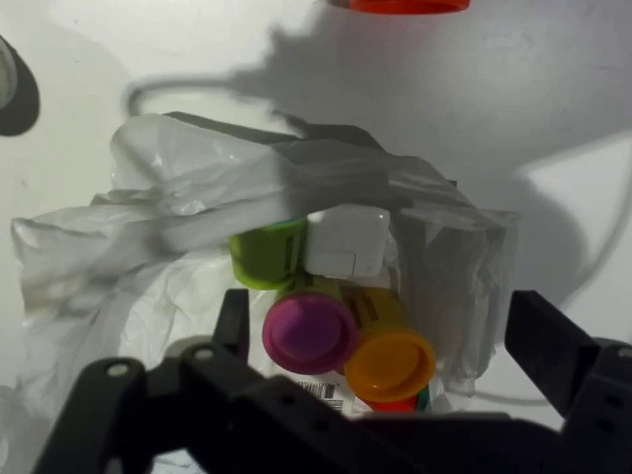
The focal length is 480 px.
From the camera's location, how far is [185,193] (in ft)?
0.65

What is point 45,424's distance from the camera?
235 mm

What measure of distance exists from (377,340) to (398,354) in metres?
0.02

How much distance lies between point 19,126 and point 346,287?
0.20m

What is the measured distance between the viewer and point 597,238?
308mm

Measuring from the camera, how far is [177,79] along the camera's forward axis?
0.24 m

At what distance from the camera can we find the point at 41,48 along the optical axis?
0.23 metres

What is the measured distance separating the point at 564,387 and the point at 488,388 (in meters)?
0.24

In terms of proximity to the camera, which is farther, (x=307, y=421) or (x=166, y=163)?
(x=166, y=163)

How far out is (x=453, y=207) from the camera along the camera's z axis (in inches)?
8.51

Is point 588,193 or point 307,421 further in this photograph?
point 588,193

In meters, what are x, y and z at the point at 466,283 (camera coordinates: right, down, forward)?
(0.077, 0.024, 0.252)

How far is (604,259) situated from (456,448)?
27.6 centimetres

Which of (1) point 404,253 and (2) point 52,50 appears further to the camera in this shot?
(1) point 404,253

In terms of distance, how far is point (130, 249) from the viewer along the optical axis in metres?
0.19

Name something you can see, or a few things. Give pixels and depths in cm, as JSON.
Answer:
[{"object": "purple cup", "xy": [310, 335], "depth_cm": 25.9}]

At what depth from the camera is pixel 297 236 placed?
0.819 feet

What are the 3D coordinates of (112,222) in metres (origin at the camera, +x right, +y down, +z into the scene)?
(-0.081, -0.006, 0.188)
